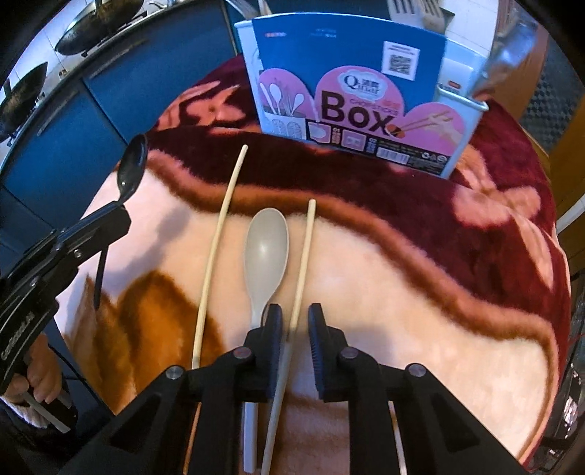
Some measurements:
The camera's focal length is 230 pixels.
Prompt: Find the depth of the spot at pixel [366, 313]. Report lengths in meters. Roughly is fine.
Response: around 0.12 m

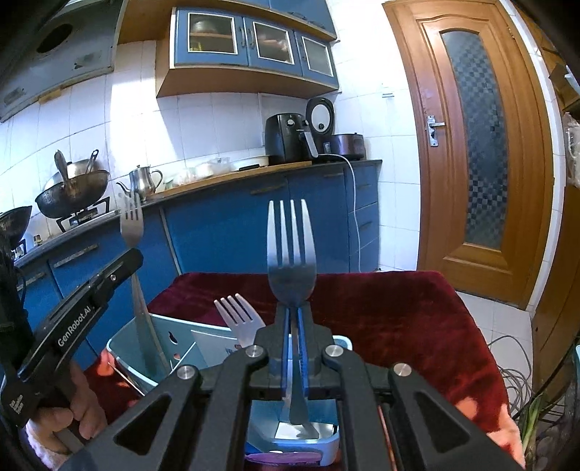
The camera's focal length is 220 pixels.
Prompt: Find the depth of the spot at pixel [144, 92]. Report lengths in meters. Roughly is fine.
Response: around 0.71 m

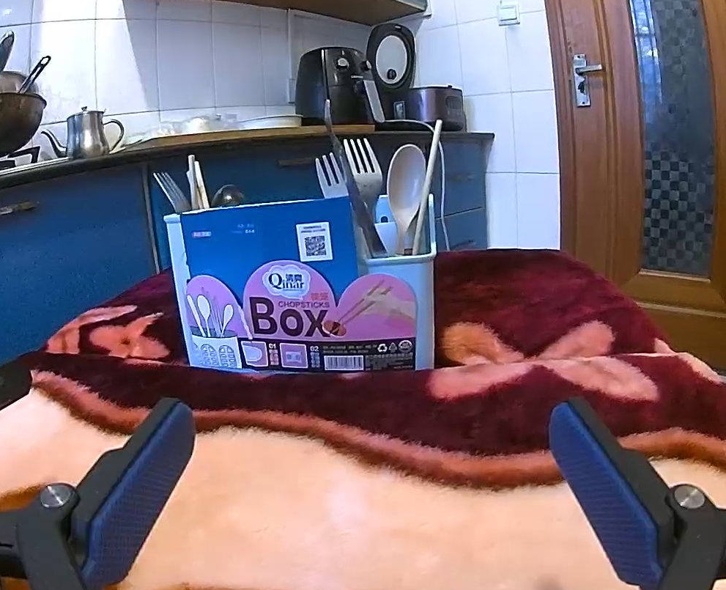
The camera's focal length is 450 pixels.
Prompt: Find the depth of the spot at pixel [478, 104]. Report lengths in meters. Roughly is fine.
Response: around 1.53 m

